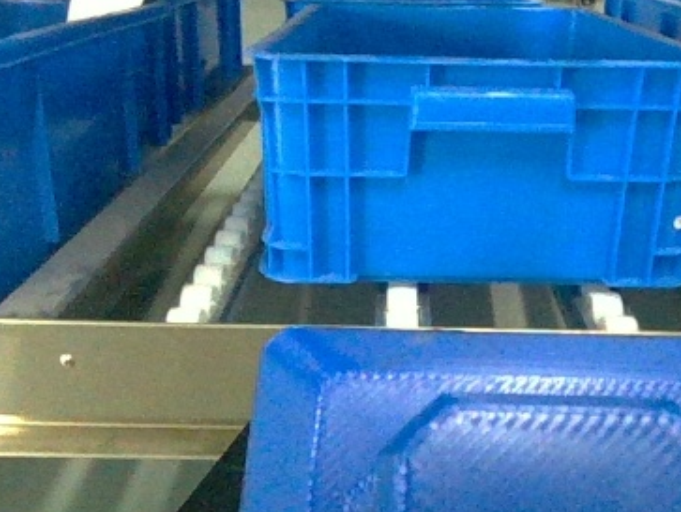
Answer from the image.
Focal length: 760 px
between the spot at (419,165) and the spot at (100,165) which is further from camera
the spot at (100,165)
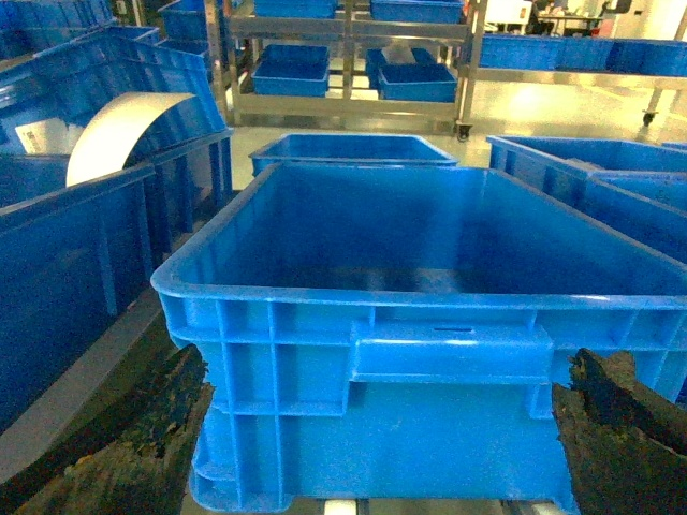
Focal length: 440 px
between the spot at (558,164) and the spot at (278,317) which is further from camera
the spot at (558,164)
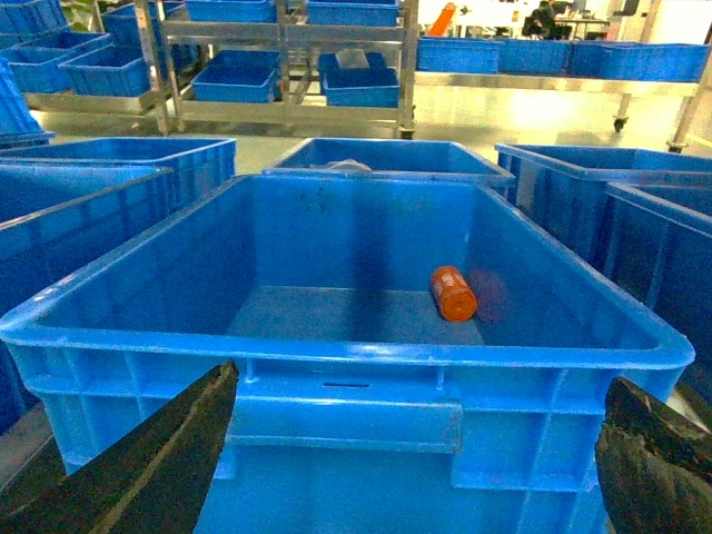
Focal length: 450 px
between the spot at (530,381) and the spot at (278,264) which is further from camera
the spot at (278,264)
